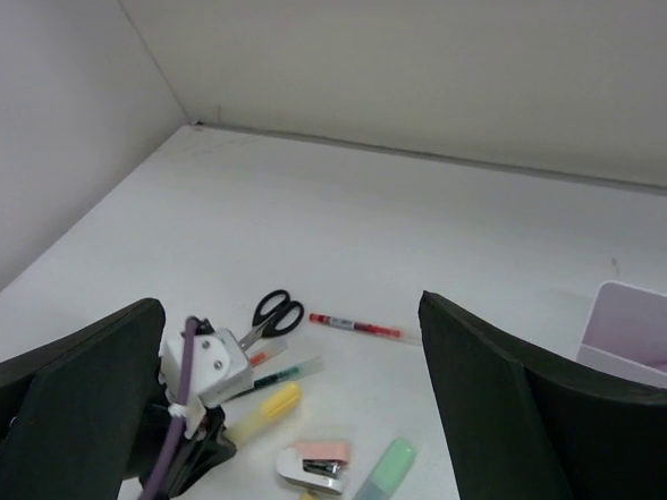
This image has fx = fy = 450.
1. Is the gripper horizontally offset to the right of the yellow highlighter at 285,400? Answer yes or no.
Yes.
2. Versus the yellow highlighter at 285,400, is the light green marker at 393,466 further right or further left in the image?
right
